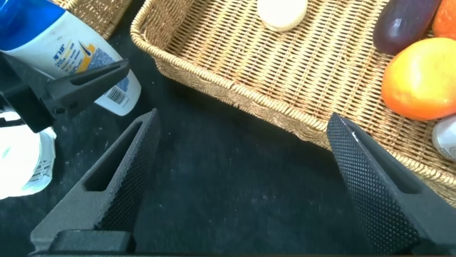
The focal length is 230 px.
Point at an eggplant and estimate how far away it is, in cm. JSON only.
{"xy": [406, 16], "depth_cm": 22.2}
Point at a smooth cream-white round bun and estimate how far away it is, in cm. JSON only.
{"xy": [281, 13], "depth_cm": 26.4}
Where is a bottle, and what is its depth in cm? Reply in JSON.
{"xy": [46, 38], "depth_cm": 17.2}
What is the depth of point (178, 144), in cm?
28.2
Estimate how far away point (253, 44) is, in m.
0.29
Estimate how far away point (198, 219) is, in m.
0.26
